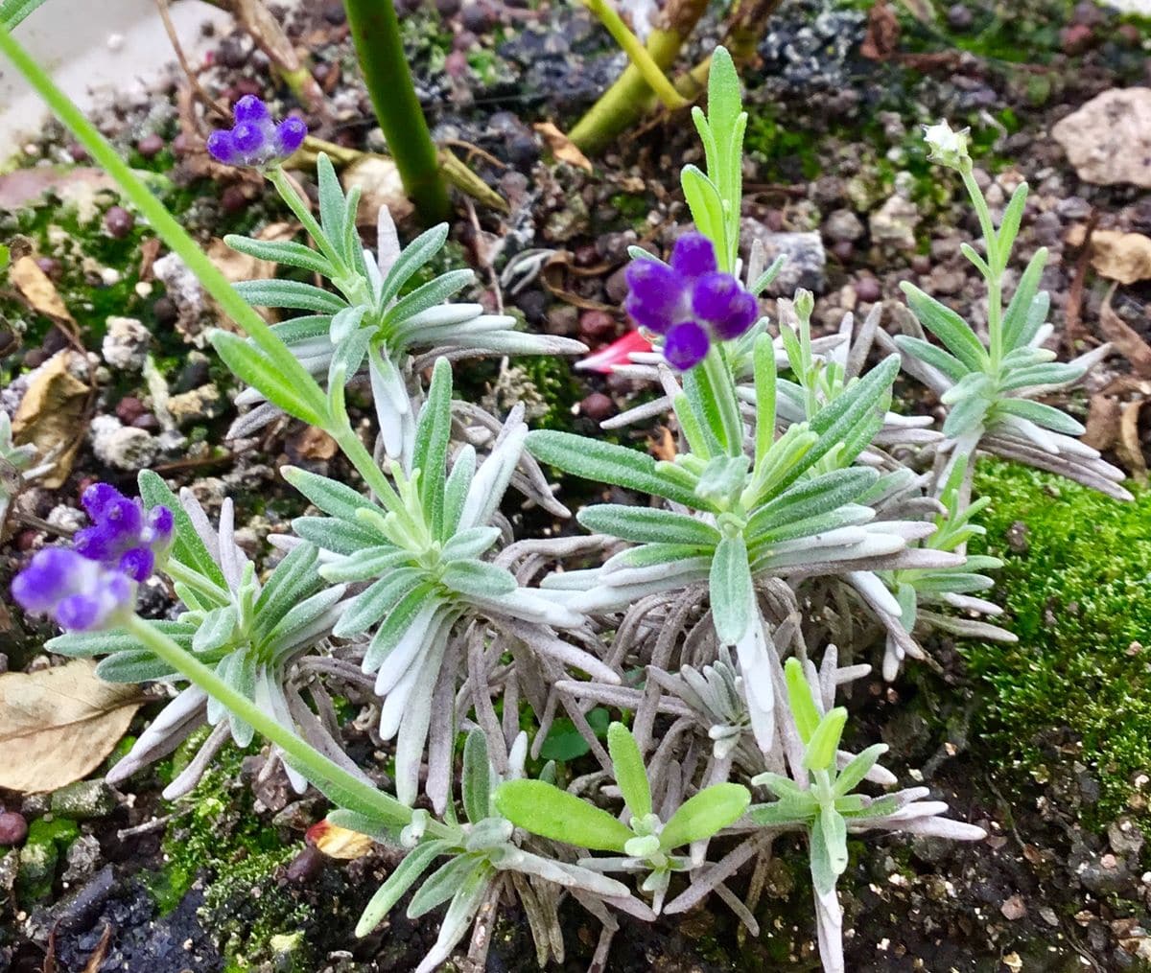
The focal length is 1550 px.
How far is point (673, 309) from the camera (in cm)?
16.8
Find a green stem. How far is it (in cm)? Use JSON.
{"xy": [274, 730], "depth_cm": 17.4}
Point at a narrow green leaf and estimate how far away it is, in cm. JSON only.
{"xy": [605, 464], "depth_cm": 20.1}
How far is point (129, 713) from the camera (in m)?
0.274
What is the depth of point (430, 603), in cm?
20.9
